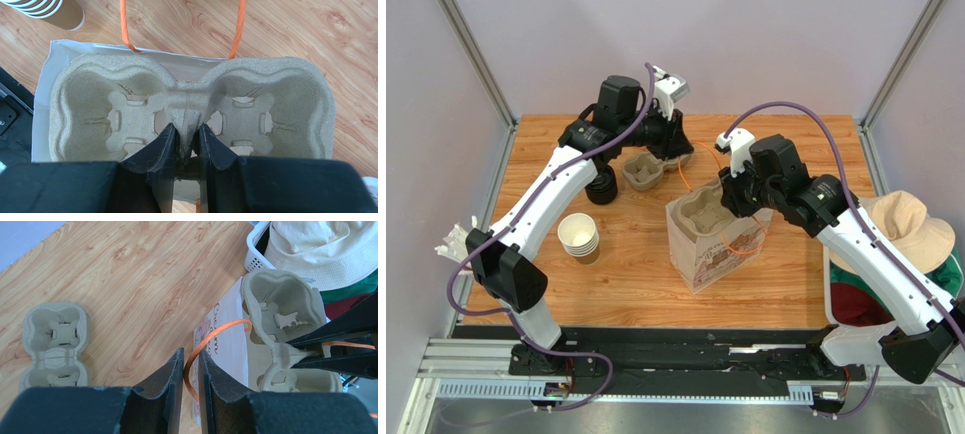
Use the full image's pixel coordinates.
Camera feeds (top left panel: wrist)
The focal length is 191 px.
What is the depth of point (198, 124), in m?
0.13
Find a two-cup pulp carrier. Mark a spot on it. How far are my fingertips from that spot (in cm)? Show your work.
Where the fingertips would meet: at (185, 128), depth ≈ 14.9 cm
Two-cup pulp carrier: at (89, 102), depth ≈ 16.0 cm
Forward = object depth − fingertip depth = 16.0 − 14.9 = 1.1 cm
Right of the fingertips ≈ -8.2 cm
Down from the fingertips ≈ -2.0 cm
Total distance = √(forward² + right² + down²) = √(1.1² + (-8.2)² + (-2.0)²) = 8.5 cm
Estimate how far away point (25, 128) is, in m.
0.42
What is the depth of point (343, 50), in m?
0.40
